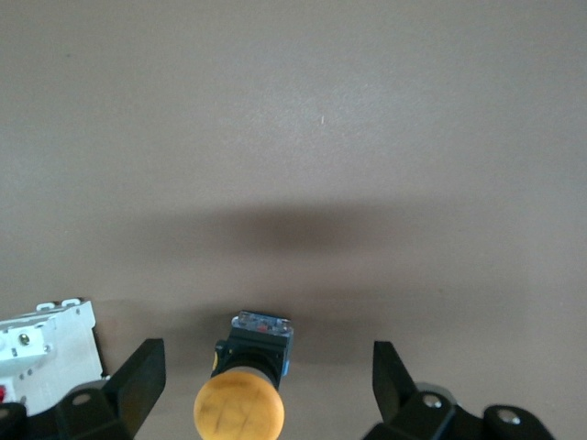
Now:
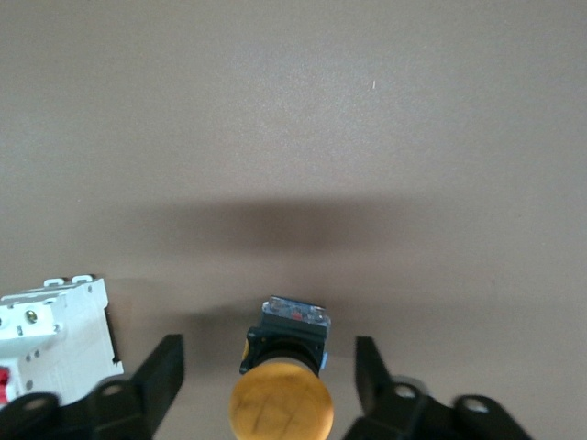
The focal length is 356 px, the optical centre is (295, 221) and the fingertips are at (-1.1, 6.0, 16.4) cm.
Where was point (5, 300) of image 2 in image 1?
[1, 325]
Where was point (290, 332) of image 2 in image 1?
[254, 343]
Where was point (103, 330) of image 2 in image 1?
[91, 348]
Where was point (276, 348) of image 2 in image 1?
[239, 358]
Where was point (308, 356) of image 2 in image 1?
[267, 364]
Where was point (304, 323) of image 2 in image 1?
[268, 335]
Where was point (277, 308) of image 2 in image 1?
[245, 322]
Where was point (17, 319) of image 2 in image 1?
[12, 342]
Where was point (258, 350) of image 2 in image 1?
[224, 361]
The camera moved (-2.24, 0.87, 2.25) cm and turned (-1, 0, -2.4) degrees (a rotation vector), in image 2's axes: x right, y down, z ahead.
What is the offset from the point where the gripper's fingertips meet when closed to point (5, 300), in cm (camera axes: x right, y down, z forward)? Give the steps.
Match in image 1: (1, 325)
Lens distortion: small
Without the rotation = (1, 325) rotated by (1, 0, 2.4) degrees = (-2, 306)
Disparity in x = -2 − 5 = -7 px, too small to triangulate
Estimated depth ≈ 17.3 cm
Right of the camera ≈ -14.3 cm
Down from the camera ≈ 3.9 cm
From the fingertips = (right, down, depth) − fingertips = (-14.3, 3.9, 17.3) − (-1.1, 6.0, 16.4) = (-13.2, -2.1, 0.9) cm
If I closed now, would that point be between the fingertips? no
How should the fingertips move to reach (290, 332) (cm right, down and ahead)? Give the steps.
Match in image 1: (254, 343)
Lens distortion: small
Without the rotation = (254, 343) rotated by (1, 0, 2.4) degrees = (249, 334)
Disparity in x = 249 − 290 = -41 px
Pixels from centre = 249 − 295 = -46 px
Depth = (focal length × move right − pixels from centre × move ahead) ÷ disparity = (356 × (-2.24) − (-46) × 2.25) ÷ (-41) = (-797.44 − (-103.5)) ÷ (-41) = -693.94 ÷ (-41) = 16.9 cm
Right of the camera = (x − centre x) × depth ÷ focal length = (290 − 295) × 16.9 ÷ 356 = -0.2 cm
Down from the camera = (y − centre y) × depth ÷ focal length = (332 − 221) × 16.9 ÷ 356 = 5.3 cm
From the fingertips = (right, down, depth) − fingertips = (-0.2, 5.3, 16.9) − (-1.1, 6.0, 16.4) = (0.9, -0.7, 0.5) cm
If I closed now, would that point be between the fingertips? maybe
